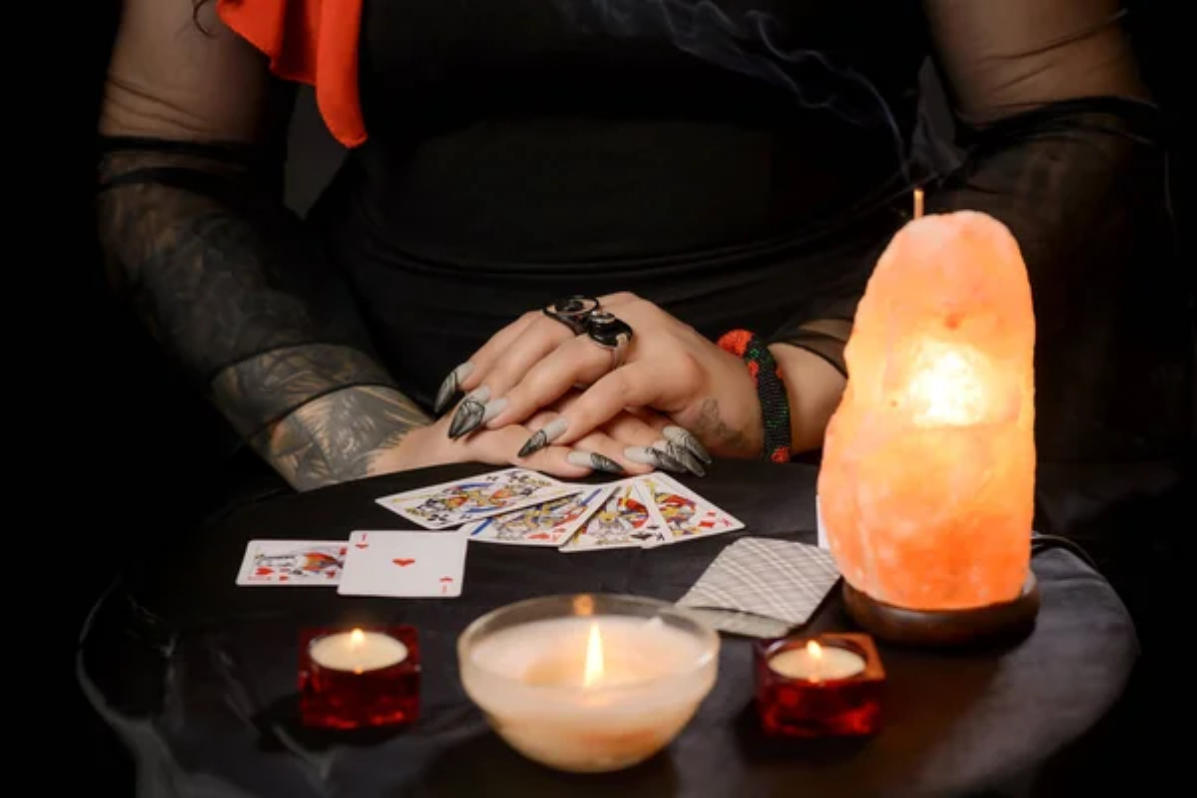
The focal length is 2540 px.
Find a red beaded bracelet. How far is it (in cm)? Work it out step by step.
Location: (765, 390)
Opposite edges: (743, 330), (789, 461)
Size in the image = √((789 - 743)² + (461 - 330)²) = 139 px
Actual size ≈ 7.4 cm
Depth = focal length · actual size / size in the image = 2540 · 7.4 / 139 = 135.2 cm
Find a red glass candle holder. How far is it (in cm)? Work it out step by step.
Location: (818, 687)
Opposite edges: (757, 687), (884, 685)
Size in the image = √((884 - 757)² + (687 - 685)²) = 127 px
Actual size ≈ 4.8 cm
Depth = focal length · actual size / size in the image = 2540 · 4.8 / 127 = 96.0 cm
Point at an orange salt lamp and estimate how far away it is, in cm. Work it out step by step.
Location: (938, 439)
Opposite edges: (926, 639), (950, 216)
Size in the image = √((950 - 926)² + (639 - 216)²) = 424 px
Actual size ≈ 17.0 cm
Depth = focal length · actual size / size in the image = 2540 · 17.0 / 424 = 101.8 cm
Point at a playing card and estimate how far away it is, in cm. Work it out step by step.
Location: (475, 497)
Opposite edges: (380, 503), (579, 485)
Size in the image = √((579 - 380)² + (503 - 485)²) = 200 px
Actual size ≈ 9.5 cm
Depth = focal length · actual size / size in the image = 2540 · 9.5 / 200 = 120.7 cm
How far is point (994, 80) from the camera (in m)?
1.48
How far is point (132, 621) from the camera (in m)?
1.07
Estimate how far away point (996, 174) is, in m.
1.46
